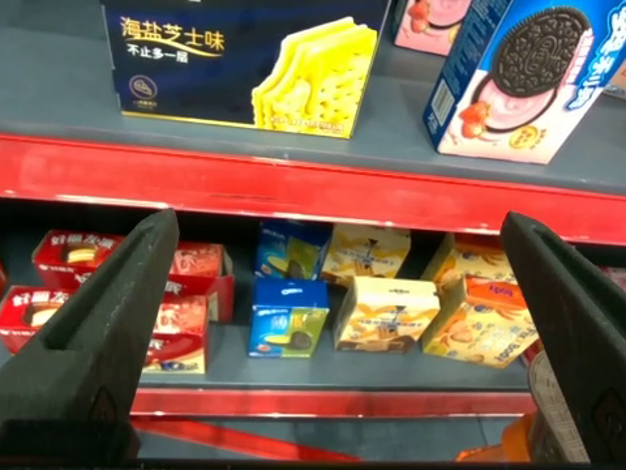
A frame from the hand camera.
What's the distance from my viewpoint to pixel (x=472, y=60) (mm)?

around 258 millimeters

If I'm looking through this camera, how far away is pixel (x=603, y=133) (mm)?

around 363 millimeters

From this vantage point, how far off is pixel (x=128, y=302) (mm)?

around 89 millimeters

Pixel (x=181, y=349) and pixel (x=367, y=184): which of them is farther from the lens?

pixel (x=181, y=349)

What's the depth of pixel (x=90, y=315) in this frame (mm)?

around 83 millimeters

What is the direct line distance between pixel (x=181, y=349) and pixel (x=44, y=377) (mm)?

around 451 millimeters

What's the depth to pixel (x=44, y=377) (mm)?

around 69 millimeters

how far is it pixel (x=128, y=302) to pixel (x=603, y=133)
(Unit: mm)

around 410 millimeters

